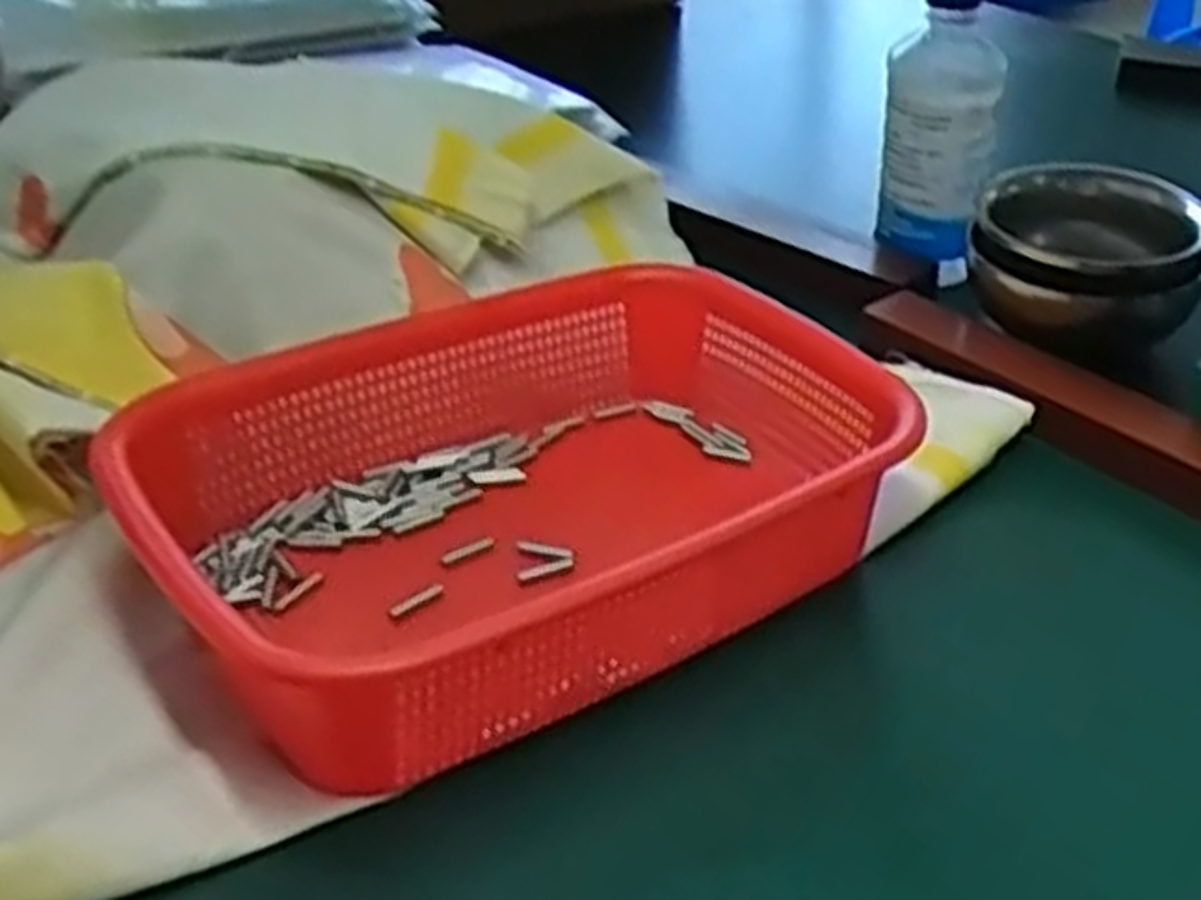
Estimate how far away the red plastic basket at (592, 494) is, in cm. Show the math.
Edge pixels: (216, 666), (895, 373)
Physical size: about 30.0 cm
Size in the image = sqrt((895 - 216)^2 + (666 - 373)^2) = 740 px
Focal length: about 1380 px
Depth = focal length * physical size / size in the image = 1380 * 30.0 / 740 = 55.9 cm
